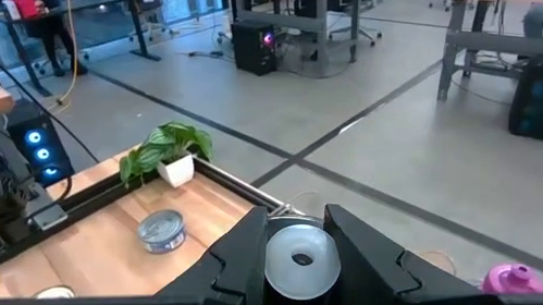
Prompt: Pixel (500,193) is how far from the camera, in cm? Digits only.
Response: 197.8

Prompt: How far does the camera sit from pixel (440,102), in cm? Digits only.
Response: 293.9

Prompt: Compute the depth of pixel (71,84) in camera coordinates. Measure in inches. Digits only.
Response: 160.0

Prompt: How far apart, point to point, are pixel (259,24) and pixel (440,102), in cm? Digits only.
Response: 188.0

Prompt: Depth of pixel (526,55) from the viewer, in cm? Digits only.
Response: 240.3

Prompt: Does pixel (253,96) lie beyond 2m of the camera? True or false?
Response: true

